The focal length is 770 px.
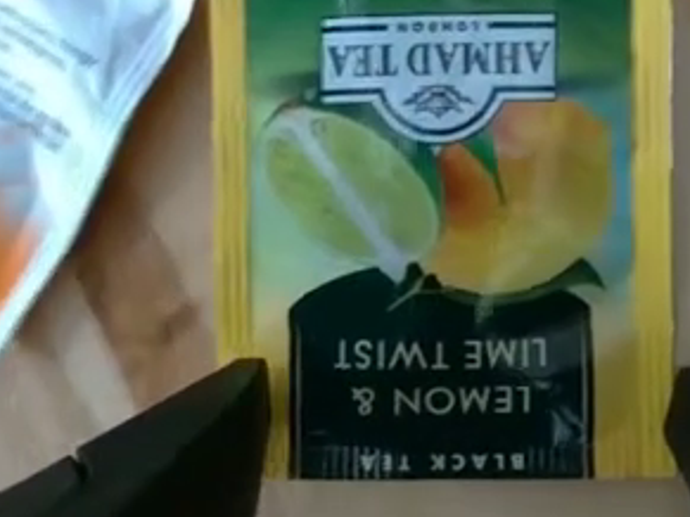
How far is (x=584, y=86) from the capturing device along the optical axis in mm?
91

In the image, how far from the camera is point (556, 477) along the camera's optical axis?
92 mm

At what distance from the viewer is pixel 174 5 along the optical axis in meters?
0.102

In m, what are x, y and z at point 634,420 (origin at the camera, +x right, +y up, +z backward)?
(0.035, -0.020, -0.090)

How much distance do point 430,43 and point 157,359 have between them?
54mm

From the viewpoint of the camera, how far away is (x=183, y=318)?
103 mm

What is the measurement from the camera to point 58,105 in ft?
0.343

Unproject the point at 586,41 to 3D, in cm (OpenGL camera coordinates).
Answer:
(2.9, 2.6, -9.1)

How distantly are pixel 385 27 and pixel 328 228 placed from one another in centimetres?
2.6

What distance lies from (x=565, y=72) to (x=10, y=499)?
0.074m

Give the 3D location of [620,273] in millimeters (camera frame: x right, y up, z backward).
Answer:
(34, -2, -91)

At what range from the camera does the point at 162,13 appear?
0.102 m

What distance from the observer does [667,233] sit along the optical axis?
0.090 metres

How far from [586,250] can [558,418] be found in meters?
0.021

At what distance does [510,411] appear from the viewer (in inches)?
3.65

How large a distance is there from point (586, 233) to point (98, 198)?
2.52 inches

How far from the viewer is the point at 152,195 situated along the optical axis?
0.104 metres

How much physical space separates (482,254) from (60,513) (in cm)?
5.4
